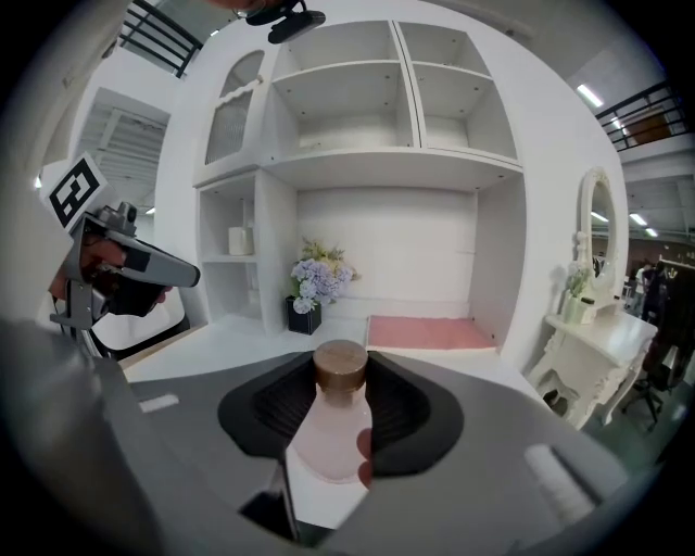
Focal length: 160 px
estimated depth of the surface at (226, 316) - 59 centimetres
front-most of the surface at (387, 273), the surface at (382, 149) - The surface at (382, 149)
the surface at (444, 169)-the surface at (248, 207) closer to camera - The surface at (444, 169)
